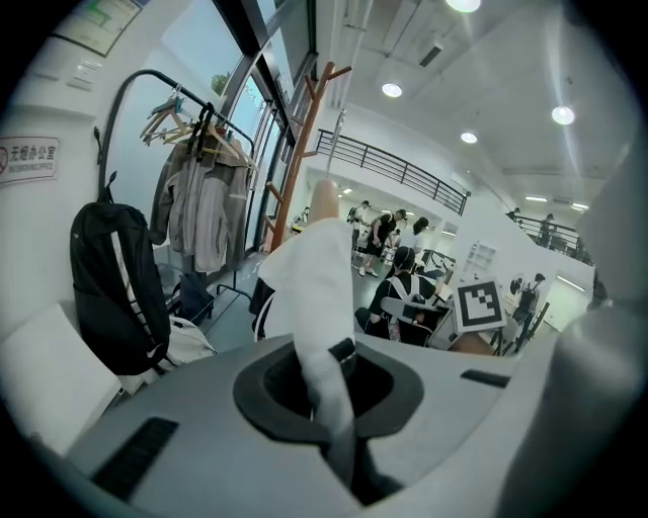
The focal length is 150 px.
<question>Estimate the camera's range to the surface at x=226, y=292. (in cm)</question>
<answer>153.3</answer>
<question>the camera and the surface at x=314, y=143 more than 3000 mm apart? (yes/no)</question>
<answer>yes</answer>
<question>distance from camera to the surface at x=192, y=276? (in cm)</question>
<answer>107.4</answer>
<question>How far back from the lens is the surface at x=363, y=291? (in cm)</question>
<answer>276.3</answer>
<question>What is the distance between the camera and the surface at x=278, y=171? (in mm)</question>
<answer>2934</answer>
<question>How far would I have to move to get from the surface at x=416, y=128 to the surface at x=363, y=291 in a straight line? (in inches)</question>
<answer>220.8</answer>
